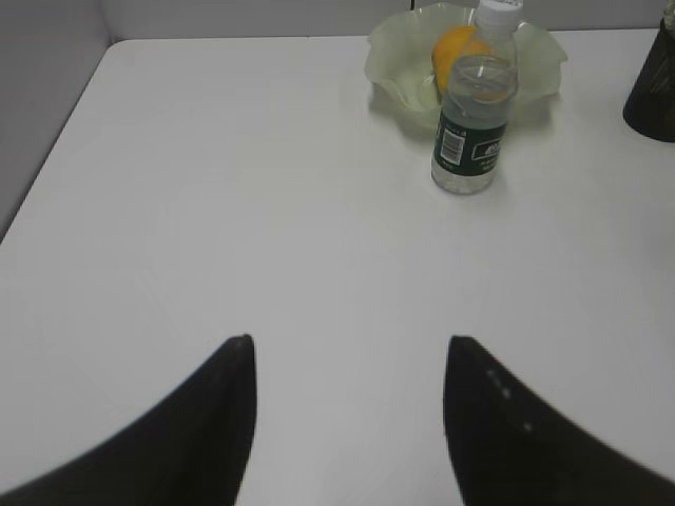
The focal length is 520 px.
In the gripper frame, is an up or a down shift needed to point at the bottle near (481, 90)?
up
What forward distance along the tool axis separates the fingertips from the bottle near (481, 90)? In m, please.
0.323m
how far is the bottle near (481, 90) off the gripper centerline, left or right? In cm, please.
right 10.8cm
